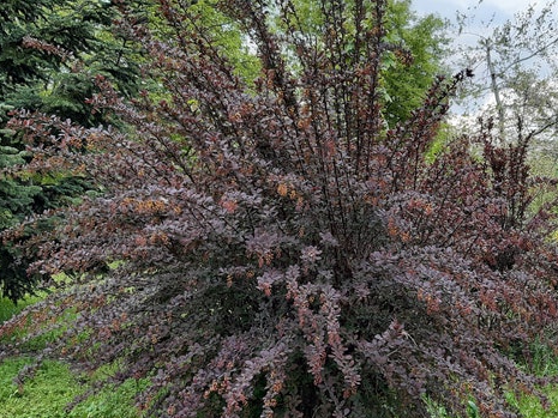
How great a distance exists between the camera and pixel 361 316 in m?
2.14

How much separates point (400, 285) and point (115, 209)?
1132mm

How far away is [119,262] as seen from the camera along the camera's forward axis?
109 inches

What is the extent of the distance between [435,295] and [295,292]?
478 mm

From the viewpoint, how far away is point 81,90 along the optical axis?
4.58 m

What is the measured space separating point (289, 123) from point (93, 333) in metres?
1.20

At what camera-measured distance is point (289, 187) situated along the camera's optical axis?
204 centimetres

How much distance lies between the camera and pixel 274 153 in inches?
93.9

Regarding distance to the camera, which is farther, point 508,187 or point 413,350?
point 508,187

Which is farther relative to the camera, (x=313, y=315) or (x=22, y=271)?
(x=22, y=271)

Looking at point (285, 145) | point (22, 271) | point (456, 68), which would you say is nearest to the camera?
point (285, 145)

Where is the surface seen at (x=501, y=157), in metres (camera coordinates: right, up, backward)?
(1.74, 0.41, -4.14)

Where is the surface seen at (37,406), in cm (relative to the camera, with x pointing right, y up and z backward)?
(-142, -119, -345)

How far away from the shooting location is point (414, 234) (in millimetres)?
2380

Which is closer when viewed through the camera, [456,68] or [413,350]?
[413,350]

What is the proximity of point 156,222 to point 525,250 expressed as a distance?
263 centimetres

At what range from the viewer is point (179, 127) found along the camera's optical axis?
2.38 meters

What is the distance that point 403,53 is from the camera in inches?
84.6

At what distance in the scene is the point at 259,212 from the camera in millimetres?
2228

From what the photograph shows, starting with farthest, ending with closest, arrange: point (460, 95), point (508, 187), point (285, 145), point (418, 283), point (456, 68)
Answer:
1. point (456, 68)
2. point (460, 95)
3. point (508, 187)
4. point (285, 145)
5. point (418, 283)

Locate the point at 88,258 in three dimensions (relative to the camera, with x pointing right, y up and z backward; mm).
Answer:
(-767, -203, -2346)

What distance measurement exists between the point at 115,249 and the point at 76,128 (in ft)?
1.90

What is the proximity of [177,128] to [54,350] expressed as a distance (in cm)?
109
